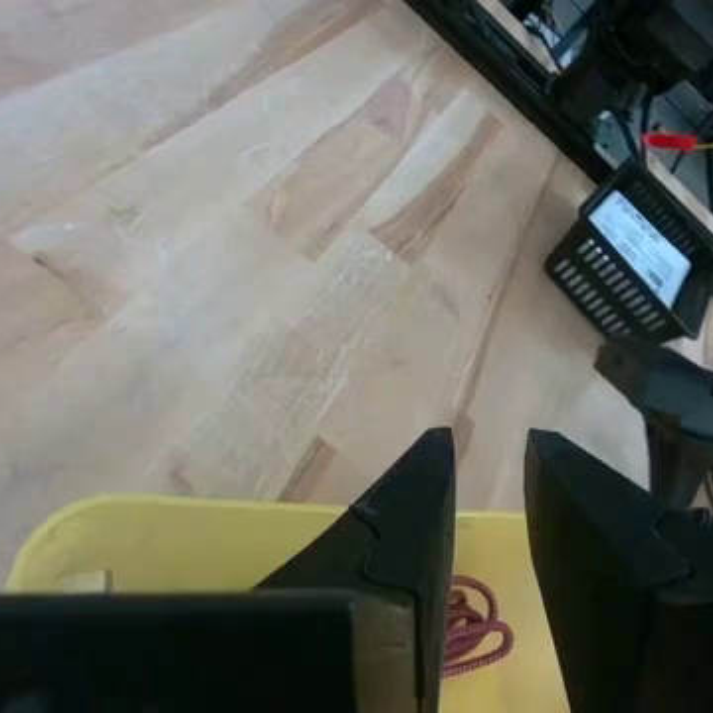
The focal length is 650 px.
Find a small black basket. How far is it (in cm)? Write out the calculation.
Location: (599, 278)
Opposite edges: (582, 208), (700, 326)
Span in pixels = √((700 − 582)² + (326 − 208)²) = 167 px
Actual span ≈ 11.3 cm
Distance = focal length × actual span / span in pixels = 650 × 11.3 / 167 = 44.0 cm
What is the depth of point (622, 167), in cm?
50.7
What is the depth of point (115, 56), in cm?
30.3
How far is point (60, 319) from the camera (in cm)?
22.4
